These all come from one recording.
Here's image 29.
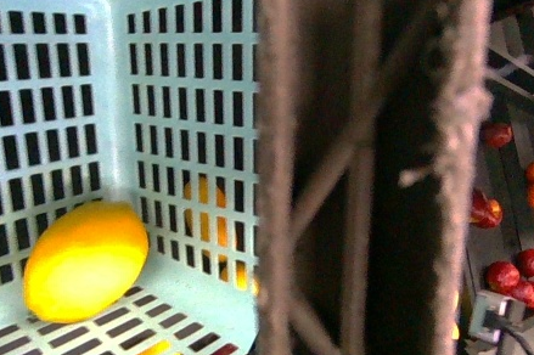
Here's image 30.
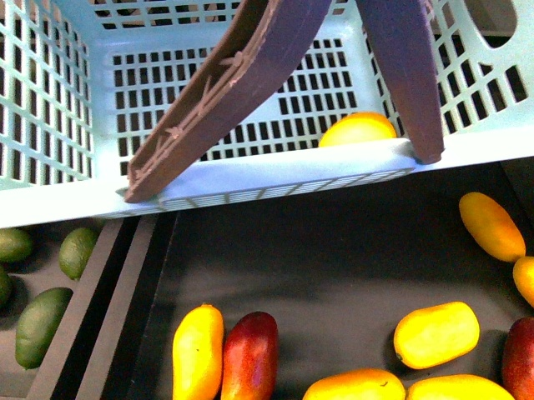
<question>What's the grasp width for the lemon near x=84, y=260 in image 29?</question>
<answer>approx. 8.5 centimetres</answer>
